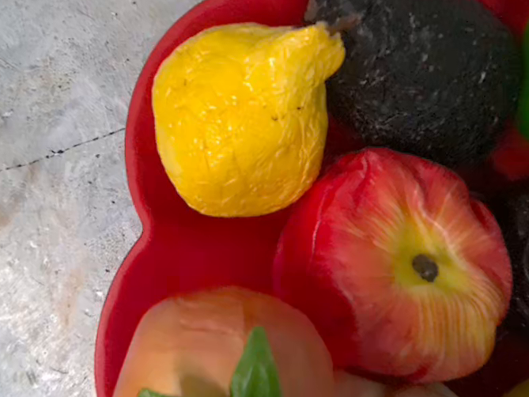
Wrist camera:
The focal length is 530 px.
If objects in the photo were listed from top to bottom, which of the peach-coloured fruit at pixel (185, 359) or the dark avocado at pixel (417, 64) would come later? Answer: The peach-coloured fruit
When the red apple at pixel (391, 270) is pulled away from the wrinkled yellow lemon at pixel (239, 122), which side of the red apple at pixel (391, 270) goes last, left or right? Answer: Left
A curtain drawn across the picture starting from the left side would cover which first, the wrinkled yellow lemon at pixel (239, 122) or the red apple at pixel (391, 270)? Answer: The wrinkled yellow lemon
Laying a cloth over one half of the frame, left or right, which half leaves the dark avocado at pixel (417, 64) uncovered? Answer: Left
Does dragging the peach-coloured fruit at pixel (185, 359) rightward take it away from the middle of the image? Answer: No
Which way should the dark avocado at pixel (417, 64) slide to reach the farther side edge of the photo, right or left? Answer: Left
